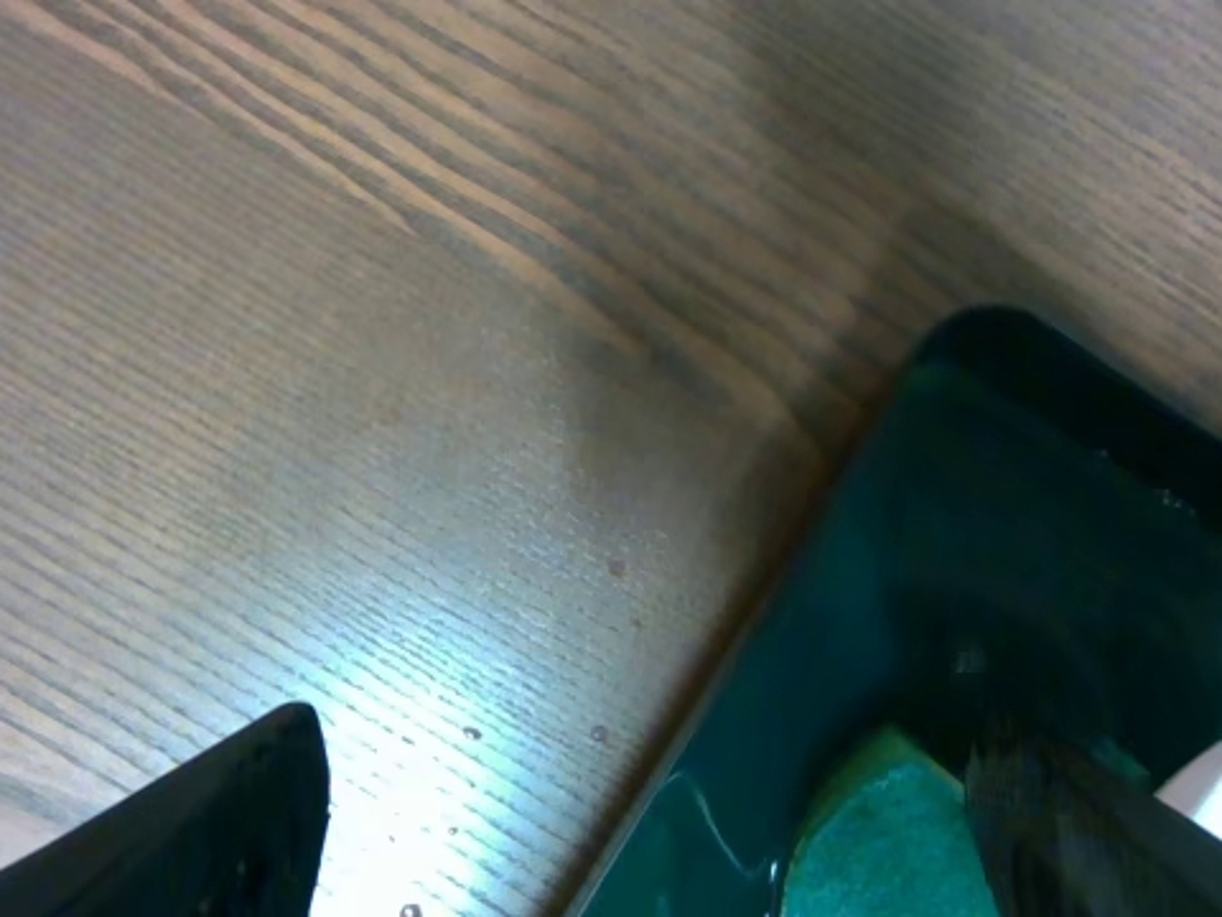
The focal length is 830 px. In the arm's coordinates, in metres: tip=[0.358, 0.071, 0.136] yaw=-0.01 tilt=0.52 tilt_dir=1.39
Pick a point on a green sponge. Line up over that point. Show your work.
Green sponge: at (884, 862)
Spot straight below the gripper: (594, 603)
Error right in the picture ≈ 0.077 m
Error up in the picture ≈ -0.064 m
Picture right, in the arm's axes = (cos(yaw), sin(yaw)) = (cos(-0.01), sin(-0.01)) = (1.000, -0.010)
Picture up, in the arm's axes = (-sin(yaw), cos(yaw)) = (0.010, 1.000)
Move = error right × picture right + error up × picture up = 0.077 × (1.000, -0.010) + (-0.064) × (0.010, 1.000) = (0.076, -0.065) m
Target = tip + move = (0.358, 0.071) + (0.076, -0.065) = (0.434, 0.006) m
Length of the move = √(0.076² + (-0.065)²) = 0.100 m
Lined up before the move (within 0.02 m)? 0.100 ≥ 0.02, so no
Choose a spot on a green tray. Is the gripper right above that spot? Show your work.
Green tray: at (1060, 559)
Spot straight below the gripper: (594, 603)
Error right in the picture ≈ 0.141 m
Error up in the picture ≈ 0.013 m
Picture right, in the arm's axes = (cos(yaw), sin(yaw)) = (cos(-0.01), sin(-0.01)) = (1.000, -0.010)
Picture up, in the arm's axes = (-sin(yaw), cos(yaw)) = (0.010, 1.000)
Move = error right × picture right + error up × picture up = 0.141 × (1.000, -0.010) + 0.013 × (0.010, 1.000) = (0.141, 0.012) m
Target = tip + move = (0.358, 0.071) + (0.141, 0.012) = (0.499, 0.083) m
Length of the move = √(0.141² + 0.012²) = 0.142 m
Lined up (within 0.02 m)? 0.142 ≥ 0.02, so no
